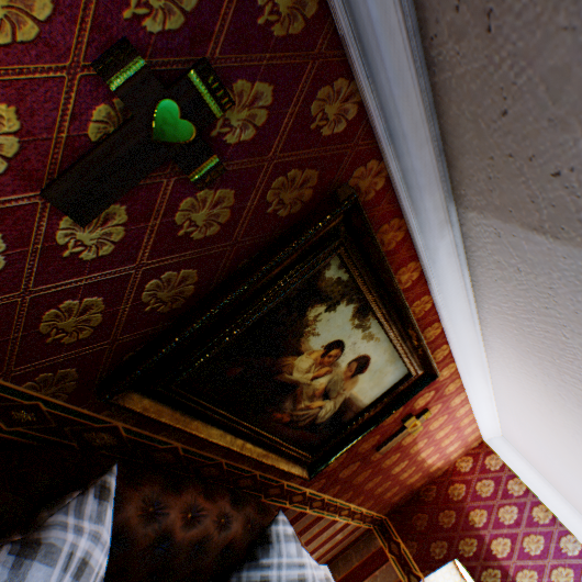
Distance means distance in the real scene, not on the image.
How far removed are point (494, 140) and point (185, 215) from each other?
3.72 feet

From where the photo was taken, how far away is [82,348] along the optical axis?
146 cm

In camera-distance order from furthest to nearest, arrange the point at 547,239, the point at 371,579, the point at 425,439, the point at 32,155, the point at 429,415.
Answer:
the point at 371,579 > the point at 425,439 > the point at 429,415 > the point at 547,239 > the point at 32,155

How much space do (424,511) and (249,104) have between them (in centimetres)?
536

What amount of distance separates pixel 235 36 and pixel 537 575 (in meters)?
5.64

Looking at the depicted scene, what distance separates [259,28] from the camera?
43.6 inches

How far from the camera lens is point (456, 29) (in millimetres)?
1048

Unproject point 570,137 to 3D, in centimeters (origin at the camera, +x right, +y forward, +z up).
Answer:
(78, 95, 43)

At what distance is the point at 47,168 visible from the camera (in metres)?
1.09

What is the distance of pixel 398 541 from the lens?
457cm

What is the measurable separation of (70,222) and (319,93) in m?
0.95

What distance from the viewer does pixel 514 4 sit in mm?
857

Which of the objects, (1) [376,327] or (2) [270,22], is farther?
(1) [376,327]

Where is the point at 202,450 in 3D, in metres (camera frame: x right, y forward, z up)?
(-0.54, 2.16, -0.98)

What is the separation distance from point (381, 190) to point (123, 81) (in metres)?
1.09

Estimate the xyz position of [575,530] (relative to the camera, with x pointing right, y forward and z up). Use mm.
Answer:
(3259, 3755, -2741)

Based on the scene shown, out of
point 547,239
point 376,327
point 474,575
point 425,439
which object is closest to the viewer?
point 547,239

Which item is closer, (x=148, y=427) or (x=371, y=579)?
(x=148, y=427)

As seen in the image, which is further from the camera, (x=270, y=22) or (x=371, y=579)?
(x=371, y=579)

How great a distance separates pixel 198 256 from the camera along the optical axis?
1.44 meters

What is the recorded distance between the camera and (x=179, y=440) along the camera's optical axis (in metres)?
2.02

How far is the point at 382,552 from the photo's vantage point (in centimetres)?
459

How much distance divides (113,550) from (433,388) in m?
2.58
